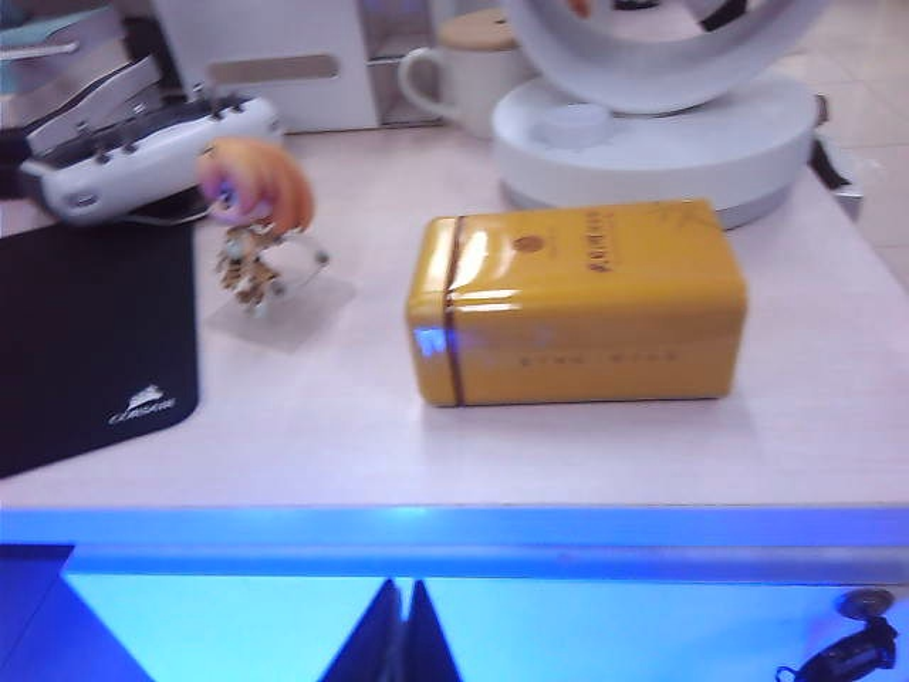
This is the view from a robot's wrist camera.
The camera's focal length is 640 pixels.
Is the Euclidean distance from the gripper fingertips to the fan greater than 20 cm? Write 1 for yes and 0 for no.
1
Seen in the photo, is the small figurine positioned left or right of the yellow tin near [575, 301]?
Left.
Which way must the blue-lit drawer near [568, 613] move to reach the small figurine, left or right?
Left.
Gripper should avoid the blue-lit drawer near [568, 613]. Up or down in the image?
Up.
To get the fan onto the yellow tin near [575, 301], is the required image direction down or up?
Down.
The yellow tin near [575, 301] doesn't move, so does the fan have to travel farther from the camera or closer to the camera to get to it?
Closer.
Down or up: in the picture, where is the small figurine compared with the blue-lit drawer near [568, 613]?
Up.
